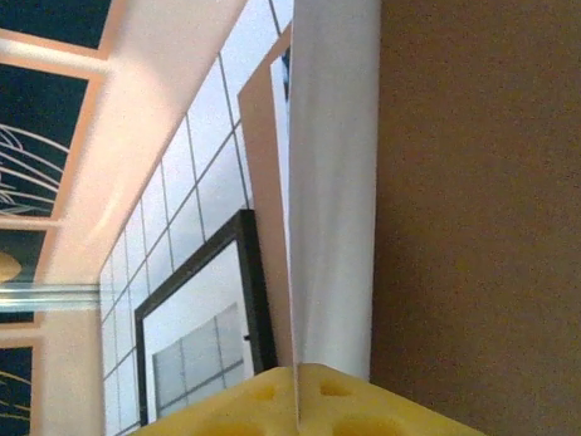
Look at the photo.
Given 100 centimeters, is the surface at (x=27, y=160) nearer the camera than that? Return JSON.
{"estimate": true}
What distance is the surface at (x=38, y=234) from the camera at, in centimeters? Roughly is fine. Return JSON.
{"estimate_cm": 77}
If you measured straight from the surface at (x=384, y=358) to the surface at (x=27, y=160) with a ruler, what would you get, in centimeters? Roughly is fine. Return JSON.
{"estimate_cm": 52}
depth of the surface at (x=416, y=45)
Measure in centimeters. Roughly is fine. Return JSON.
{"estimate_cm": 26}
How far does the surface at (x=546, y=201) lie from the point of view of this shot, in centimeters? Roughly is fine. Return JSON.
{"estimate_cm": 20}
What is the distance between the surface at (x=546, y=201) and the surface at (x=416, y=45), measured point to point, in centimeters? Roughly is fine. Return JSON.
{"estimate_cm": 11}
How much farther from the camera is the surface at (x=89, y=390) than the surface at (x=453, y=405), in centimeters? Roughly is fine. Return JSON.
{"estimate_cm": 69}
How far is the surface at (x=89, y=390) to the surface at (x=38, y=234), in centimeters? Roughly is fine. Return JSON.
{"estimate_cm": 33}
